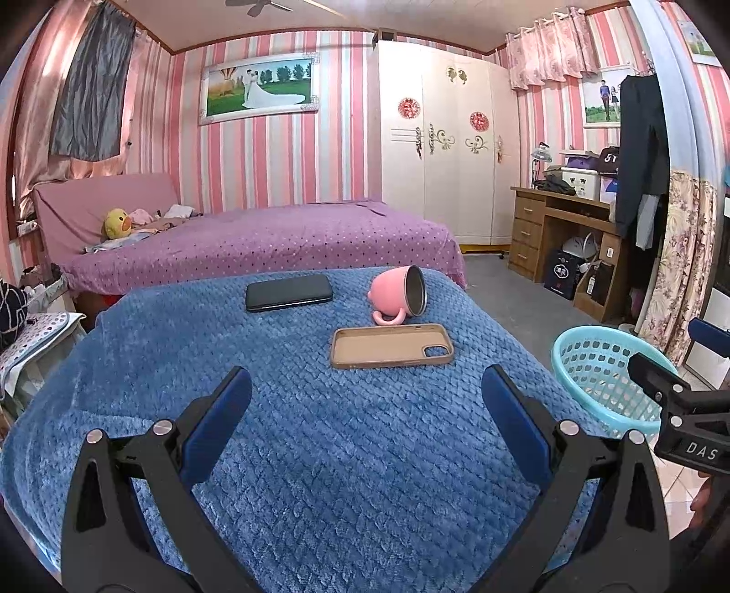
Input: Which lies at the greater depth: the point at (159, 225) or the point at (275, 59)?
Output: point at (275, 59)
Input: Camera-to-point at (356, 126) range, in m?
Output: 2.67
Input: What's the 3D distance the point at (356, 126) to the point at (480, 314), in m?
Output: 2.90
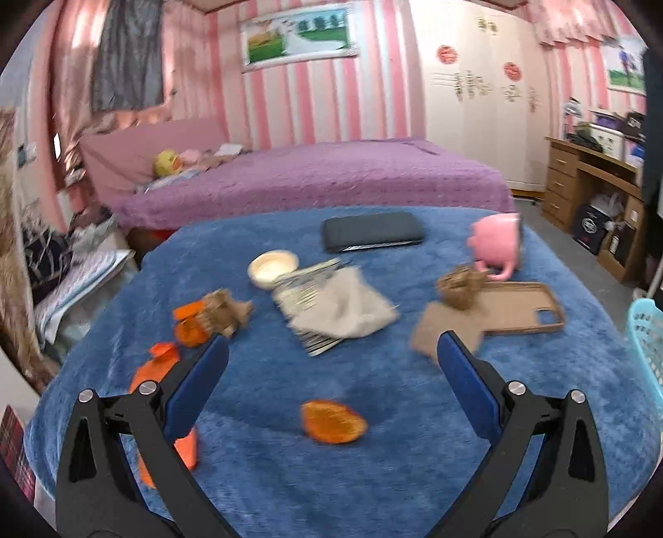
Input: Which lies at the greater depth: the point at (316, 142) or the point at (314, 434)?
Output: point at (316, 142)
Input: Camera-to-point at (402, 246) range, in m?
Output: 0.37
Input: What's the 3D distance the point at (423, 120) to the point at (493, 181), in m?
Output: 1.49
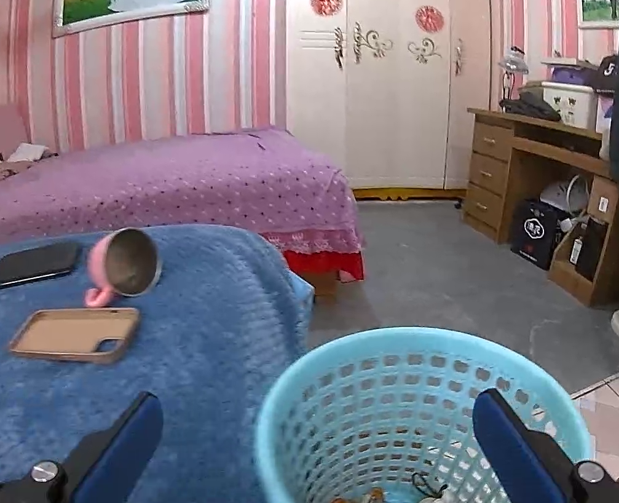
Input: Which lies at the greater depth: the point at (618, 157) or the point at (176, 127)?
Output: point at (176, 127)
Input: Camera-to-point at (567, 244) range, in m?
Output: 1.49
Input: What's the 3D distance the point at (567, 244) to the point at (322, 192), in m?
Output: 1.23
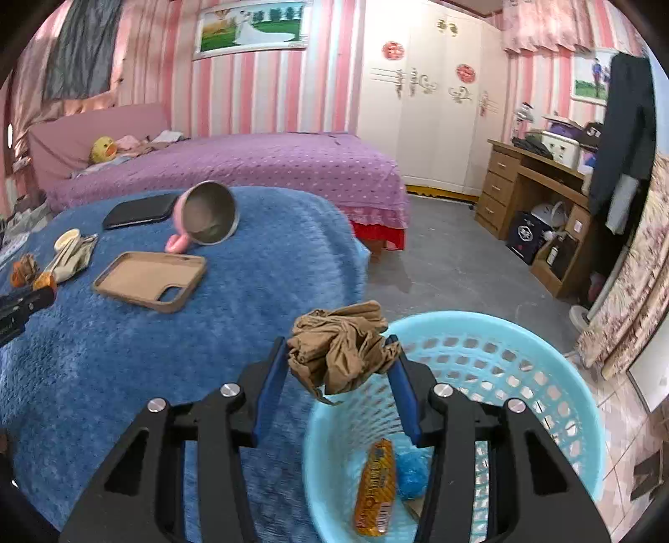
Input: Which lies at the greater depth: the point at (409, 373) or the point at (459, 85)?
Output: point at (459, 85)
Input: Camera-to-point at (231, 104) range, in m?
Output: 2.26
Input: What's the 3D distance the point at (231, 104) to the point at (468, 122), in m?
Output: 2.53
